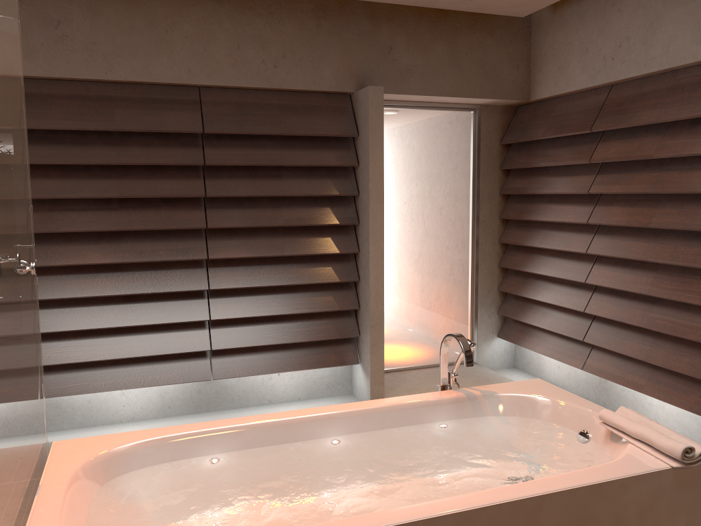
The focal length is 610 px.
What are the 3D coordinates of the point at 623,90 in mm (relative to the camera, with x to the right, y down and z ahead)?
(1645, -1040, 3651)

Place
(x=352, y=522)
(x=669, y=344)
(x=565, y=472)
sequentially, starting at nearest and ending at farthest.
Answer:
1. (x=352, y=522)
2. (x=565, y=472)
3. (x=669, y=344)

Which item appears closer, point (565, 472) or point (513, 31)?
point (565, 472)

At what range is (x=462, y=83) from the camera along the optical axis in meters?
4.23

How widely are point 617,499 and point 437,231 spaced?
2.96 m

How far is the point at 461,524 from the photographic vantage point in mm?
1618

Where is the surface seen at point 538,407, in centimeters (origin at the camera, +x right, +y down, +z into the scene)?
(77, 59, 250)

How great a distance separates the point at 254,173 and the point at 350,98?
833mm

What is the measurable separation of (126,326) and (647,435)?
9.17 ft

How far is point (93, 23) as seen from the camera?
11.2ft

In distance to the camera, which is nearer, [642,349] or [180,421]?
[642,349]

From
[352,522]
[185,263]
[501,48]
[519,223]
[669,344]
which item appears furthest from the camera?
[519,223]

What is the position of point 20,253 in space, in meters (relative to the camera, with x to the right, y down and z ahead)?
(-0.95, -0.03, 1.76)

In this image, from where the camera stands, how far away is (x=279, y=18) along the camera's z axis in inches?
148

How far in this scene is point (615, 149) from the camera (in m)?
3.61

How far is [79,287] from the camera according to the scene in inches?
137

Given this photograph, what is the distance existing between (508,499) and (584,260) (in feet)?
8.57

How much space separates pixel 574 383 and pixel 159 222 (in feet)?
9.79

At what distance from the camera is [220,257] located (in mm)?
3714

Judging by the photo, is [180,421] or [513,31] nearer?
[180,421]

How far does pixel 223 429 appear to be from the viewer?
2.21 metres

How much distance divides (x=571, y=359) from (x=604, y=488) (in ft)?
7.79

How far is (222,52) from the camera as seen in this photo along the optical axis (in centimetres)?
367
